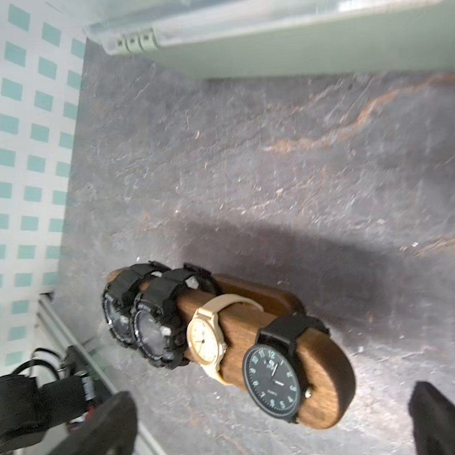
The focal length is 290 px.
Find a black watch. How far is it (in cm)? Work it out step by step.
Position in the image: (121, 291)
Edge pixels: (111, 334), (145, 263)
Apparent size = √((145 - 111)² + (334 - 263)²) = 79 px
True size ≈ 6.9 cm
Depth = focal length × true size / apparent size = 290 × 6.9 / 79 = 25.3 cm
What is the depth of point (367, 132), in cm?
22.7
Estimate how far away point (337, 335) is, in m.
0.238
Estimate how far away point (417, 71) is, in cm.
20.6
